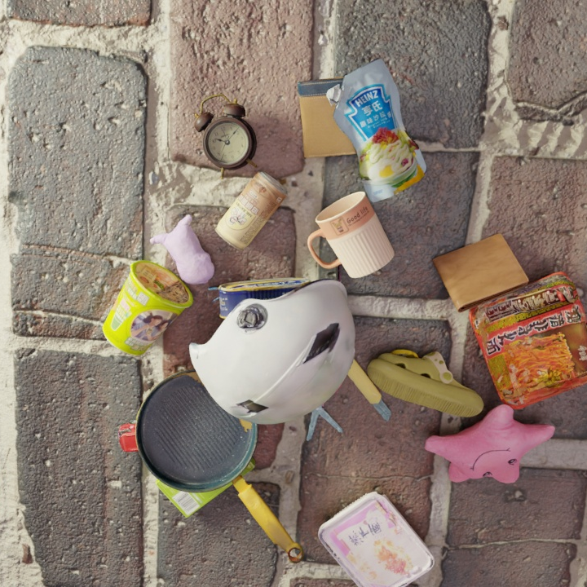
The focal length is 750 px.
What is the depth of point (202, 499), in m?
1.26
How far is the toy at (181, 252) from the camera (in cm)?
118.4
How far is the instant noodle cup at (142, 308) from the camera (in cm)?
117.9
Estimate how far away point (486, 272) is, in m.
1.14
